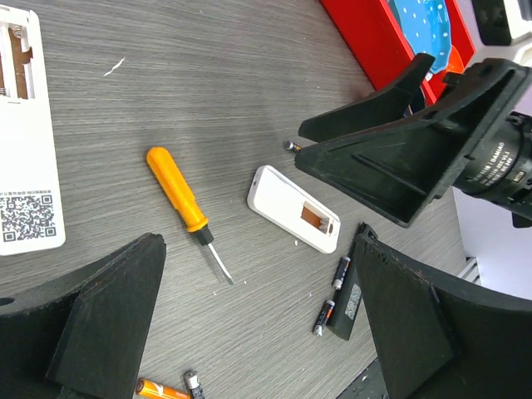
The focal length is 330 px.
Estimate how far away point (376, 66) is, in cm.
48.4
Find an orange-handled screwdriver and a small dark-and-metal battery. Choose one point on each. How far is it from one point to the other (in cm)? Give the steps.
Orange-handled screwdriver: at (161, 162), depth ~ 25.2 cm
Small dark-and-metal battery: at (327, 307), depth ~ 37.6 cm
Offset across the image ~ 21.5 cm
Depth offset = 37.6 - 25.2 = 12.4 cm
Total distance = sqrt(offset across the image**2 + depth offset**2) = sqrt(21.5**2 + 12.4**2) = 24.8 cm
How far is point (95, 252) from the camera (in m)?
0.23
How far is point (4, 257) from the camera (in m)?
0.19
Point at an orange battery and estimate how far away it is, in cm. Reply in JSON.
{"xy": [150, 386], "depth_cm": 23.4}
